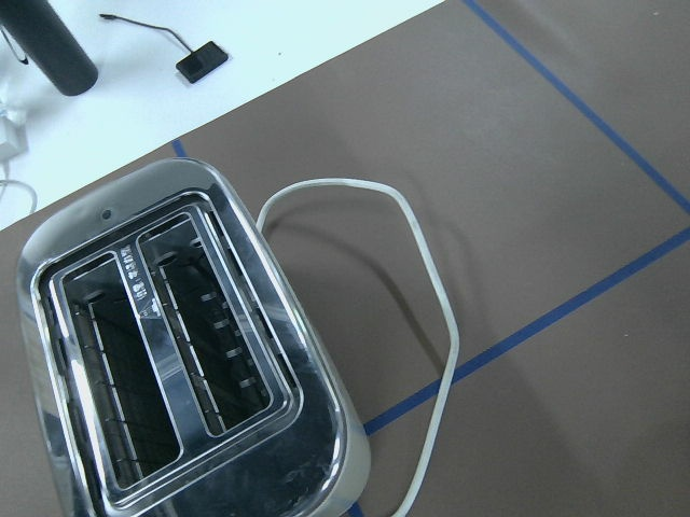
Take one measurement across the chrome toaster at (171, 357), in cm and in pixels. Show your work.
Real size: about 16.3 cm
Edges: (35, 391), (308, 323)
Apparent size = sqrt((308 - 35)^2 + (391 - 323)^2) = 281 px
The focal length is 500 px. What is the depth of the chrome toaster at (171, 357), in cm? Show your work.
Distance from the camera = focal length * real size / apparent size = 500 * 16.3 / 281 = 29.0 cm
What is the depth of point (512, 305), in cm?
45.8
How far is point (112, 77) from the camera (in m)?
0.90
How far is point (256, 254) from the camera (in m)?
0.31
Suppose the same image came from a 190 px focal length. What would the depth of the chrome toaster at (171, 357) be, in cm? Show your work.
Distance from the camera = focal length * real size / apparent size = 190 * 16.3 / 281 = 11.0 cm
